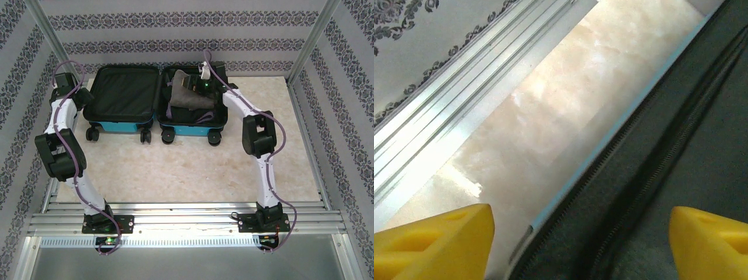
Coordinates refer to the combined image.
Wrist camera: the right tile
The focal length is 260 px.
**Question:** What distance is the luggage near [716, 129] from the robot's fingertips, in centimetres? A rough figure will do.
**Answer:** Roughly 13cm.

